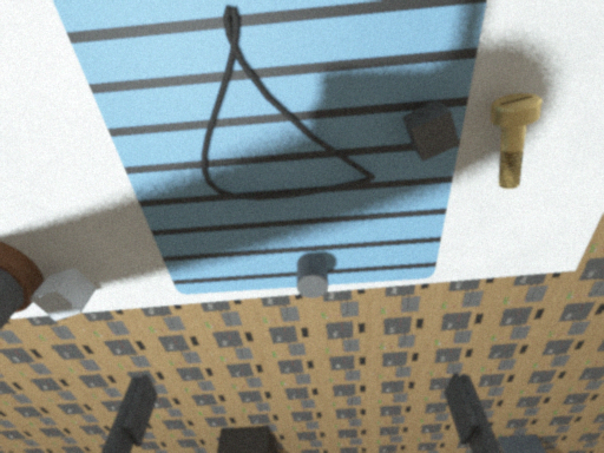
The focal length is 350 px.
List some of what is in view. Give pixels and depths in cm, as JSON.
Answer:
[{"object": "cube", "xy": [431, 130], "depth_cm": 23.9}, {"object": "cylinder", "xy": [312, 275], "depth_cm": 31.2}, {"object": "bolt", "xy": [513, 132], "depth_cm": 24.7}]

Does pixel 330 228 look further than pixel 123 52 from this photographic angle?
Yes

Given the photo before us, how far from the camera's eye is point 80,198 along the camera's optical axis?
30.2 centimetres

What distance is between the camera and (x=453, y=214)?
12.40 inches

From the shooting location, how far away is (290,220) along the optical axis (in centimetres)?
31.6

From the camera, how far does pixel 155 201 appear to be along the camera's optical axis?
303 mm

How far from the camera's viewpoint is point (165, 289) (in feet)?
1.210

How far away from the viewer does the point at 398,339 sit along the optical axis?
1.658m

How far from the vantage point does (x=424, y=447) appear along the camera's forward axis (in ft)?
7.775

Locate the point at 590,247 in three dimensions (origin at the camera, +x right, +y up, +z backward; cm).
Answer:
(110.9, -7.9, -133.1)

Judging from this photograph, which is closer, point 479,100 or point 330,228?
point 479,100

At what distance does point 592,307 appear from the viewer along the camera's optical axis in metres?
1.535

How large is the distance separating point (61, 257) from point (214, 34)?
0.866 ft

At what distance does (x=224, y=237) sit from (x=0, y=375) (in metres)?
2.248

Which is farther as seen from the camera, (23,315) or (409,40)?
(23,315)

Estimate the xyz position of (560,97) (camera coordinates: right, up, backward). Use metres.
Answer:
(0.191, 0.095, -0.255)

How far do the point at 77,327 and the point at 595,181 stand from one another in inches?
74.19

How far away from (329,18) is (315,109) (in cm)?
5.9
